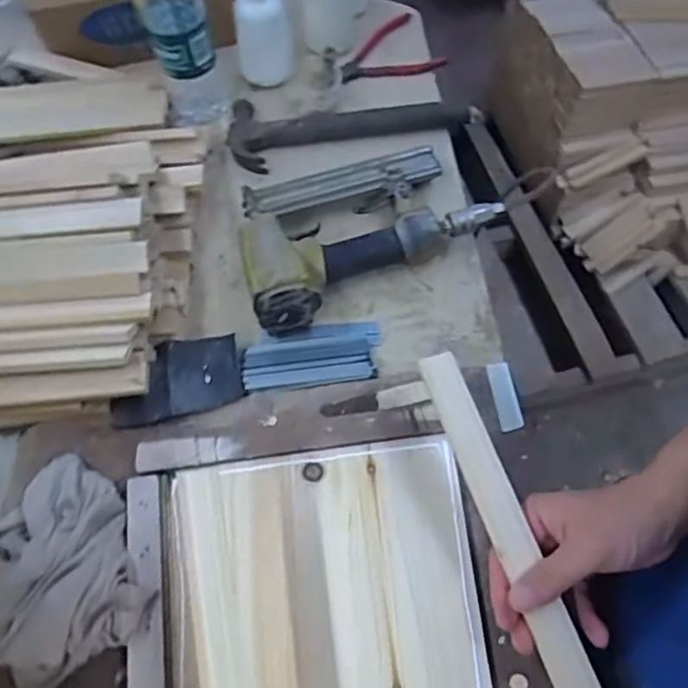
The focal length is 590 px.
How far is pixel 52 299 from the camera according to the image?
1.733 feet

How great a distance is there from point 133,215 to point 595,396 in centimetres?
107.0

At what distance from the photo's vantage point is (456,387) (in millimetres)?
446

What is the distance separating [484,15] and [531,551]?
5.651ft

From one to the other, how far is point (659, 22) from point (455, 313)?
0.964 m

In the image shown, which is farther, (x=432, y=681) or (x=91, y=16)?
(x=91, y=16)

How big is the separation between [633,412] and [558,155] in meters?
0.566

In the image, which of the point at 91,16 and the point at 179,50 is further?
the point at 91,16

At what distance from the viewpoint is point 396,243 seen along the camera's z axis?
0.571m

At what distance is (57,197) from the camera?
54.8cm

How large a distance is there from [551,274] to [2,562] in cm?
115.3

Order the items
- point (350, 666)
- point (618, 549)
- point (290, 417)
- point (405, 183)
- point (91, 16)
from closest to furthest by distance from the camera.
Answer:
point (618, 549) → point (350, 666) → point (290, 417) → point (405, 183) → point (91, 16)

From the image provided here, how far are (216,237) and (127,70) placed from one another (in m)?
0.287

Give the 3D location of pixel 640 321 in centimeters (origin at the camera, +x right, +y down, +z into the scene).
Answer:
(62.5, -4.6, 124.9)

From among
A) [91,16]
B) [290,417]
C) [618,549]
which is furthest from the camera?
[91,16]

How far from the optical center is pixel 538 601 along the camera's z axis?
38.8 centimetres

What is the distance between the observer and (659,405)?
124.9cm

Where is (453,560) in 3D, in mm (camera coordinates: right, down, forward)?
(85, 169, 462)

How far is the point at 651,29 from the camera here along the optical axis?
1152 millimetres

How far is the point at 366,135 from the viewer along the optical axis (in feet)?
2.268

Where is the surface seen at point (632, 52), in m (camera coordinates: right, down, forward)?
(0.566, -0.573, 1.165)

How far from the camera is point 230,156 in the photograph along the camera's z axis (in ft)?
2.216

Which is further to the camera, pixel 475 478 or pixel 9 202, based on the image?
pixel 9 202
